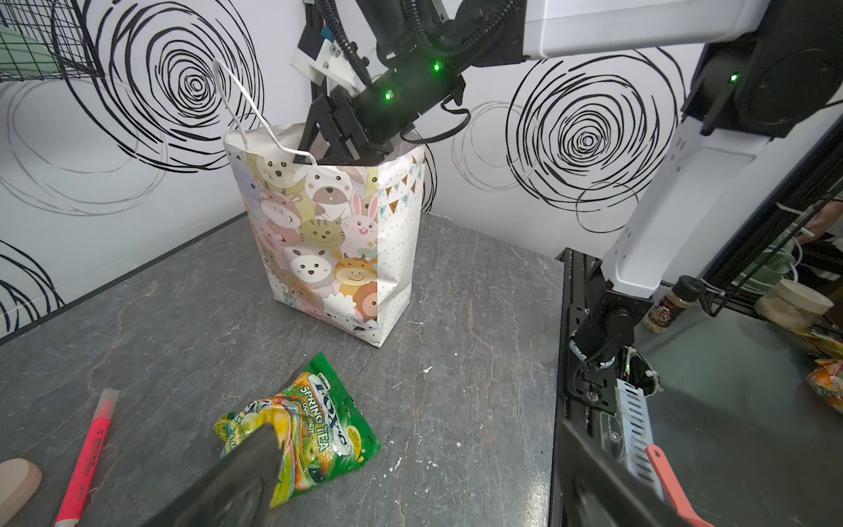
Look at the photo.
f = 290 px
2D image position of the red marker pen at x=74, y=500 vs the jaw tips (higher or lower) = lower
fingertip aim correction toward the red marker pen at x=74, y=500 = left: 0.326 m, down: 0.222 m
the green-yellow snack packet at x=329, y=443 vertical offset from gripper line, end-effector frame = down: 0.219 m
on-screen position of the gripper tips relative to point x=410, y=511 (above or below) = above
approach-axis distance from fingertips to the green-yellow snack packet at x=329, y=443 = 0.143 m
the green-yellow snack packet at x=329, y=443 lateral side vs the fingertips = left
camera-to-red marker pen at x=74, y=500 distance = 0.278 m
